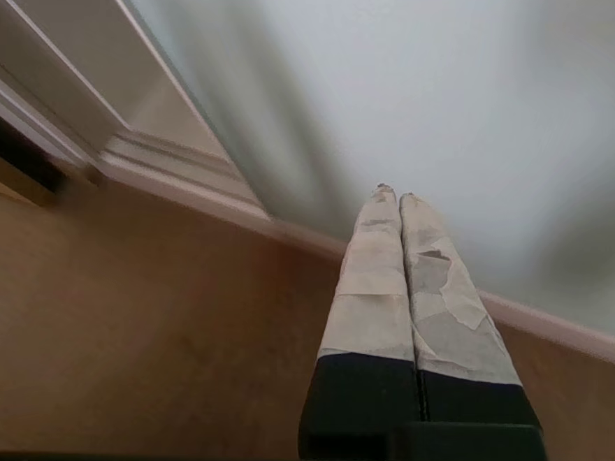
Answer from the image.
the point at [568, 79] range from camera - 30.5 cm
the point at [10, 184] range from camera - 100.8 cm
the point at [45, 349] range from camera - 95.8 cm
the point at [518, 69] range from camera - 32.3 cm
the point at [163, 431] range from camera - 82.8 cm
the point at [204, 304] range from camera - 92.0 cm
